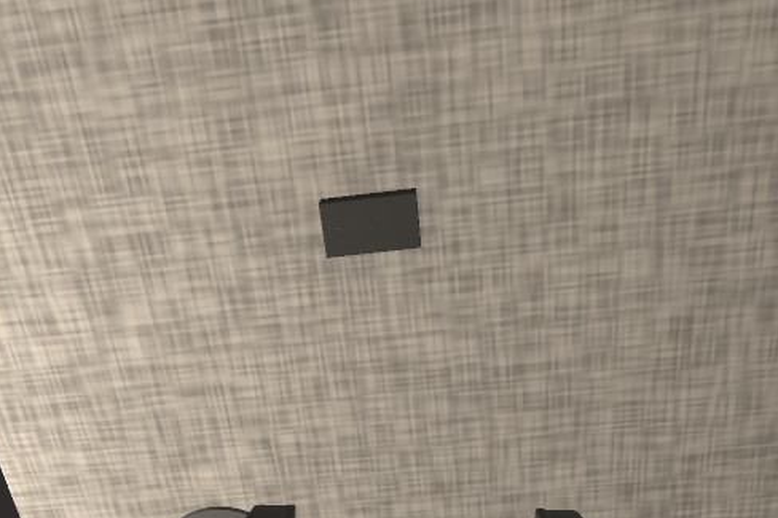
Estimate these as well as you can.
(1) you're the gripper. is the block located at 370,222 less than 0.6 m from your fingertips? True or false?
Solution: true
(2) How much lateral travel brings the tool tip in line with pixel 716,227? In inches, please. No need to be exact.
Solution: 8 in right or so.
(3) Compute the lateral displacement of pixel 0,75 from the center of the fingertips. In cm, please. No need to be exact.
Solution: For pixel 0,75: 22 cm left.
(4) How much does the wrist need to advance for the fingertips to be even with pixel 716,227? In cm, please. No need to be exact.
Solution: Approx. 27 cm.
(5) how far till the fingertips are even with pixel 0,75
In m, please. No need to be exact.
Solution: 0.28 m ahead.
